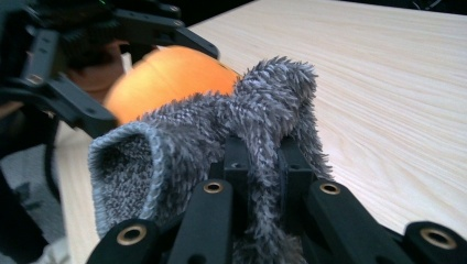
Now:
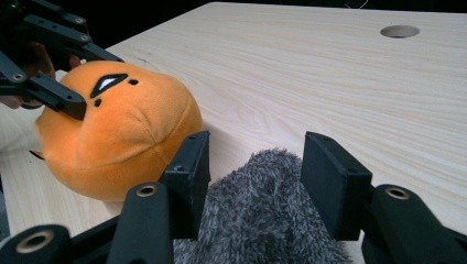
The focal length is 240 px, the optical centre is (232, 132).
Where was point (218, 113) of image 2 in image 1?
hidden
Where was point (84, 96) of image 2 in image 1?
moved
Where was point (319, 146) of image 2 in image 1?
on the gripper
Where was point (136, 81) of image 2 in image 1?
moved
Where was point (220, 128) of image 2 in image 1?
hidden
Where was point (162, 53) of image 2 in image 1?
[227, 52]
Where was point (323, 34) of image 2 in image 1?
[436, 49]
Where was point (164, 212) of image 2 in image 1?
on the gripper
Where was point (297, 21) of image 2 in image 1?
[393, 27]
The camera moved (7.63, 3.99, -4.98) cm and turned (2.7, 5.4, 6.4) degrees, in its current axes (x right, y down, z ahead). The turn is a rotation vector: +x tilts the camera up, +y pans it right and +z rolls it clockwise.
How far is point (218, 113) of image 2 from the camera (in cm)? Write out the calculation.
Match in image 1: hidden, so can't triangulate
Depth by eye ≈ 28.8 cm
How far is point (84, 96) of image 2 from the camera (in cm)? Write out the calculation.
Match in image 1: it moved, so can't triangulate
Depth by eye ≈ 17.2 cm
